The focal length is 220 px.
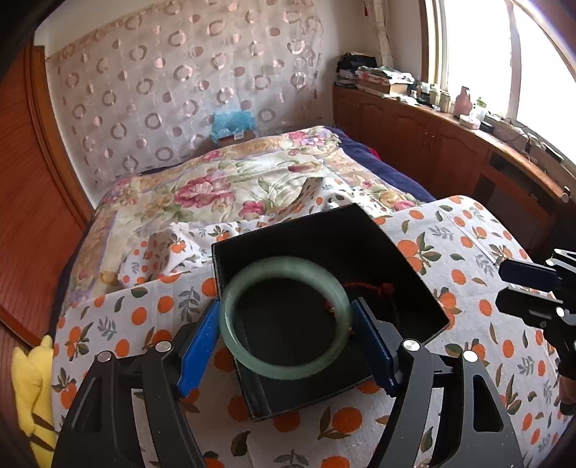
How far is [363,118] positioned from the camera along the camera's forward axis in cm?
154.0

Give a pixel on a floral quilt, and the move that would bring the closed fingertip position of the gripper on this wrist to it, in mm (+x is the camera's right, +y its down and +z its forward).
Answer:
(234, 184), offset (-223, -290, 759)

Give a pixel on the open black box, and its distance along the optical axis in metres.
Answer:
(407,266), 0.138 metres

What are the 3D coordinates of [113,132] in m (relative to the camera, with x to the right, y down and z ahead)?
(-1.427, -0.919, 1.214)

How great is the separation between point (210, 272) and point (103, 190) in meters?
2.103

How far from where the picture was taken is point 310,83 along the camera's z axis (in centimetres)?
157.5

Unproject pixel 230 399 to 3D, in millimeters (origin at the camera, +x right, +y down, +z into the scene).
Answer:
(-43, 115, 132)

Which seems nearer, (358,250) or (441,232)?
(358,250)

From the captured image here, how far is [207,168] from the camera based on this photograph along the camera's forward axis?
3.355 ft

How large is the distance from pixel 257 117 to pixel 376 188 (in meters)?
1.391

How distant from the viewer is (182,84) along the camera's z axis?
4.072 ft

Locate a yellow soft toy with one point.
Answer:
(29, 389)

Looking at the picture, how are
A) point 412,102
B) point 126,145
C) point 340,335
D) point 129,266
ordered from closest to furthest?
point 340,335, point 129,266, point 412,102, point 126,145

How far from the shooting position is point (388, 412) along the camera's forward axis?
0.115 metres

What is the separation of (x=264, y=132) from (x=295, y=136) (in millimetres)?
745

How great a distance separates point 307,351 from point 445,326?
0.100m

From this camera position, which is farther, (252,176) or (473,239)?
(252,176)

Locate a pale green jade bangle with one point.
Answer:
(230,306)

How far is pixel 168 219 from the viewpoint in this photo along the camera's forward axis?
30.11 inches

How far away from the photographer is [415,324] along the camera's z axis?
0.133 meters

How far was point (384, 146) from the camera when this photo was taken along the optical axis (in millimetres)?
1453
